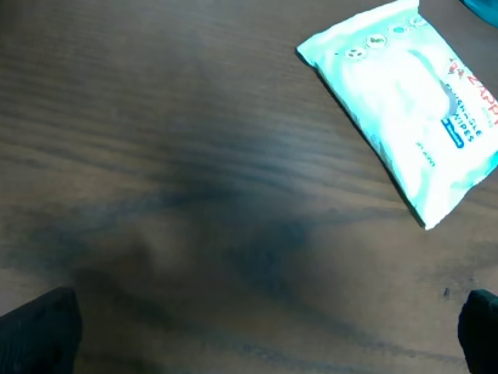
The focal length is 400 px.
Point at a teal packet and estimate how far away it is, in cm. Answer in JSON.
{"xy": [439, 129], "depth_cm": 20.4}
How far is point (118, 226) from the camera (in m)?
0.18
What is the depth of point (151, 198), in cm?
19.0
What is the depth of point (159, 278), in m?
0.18
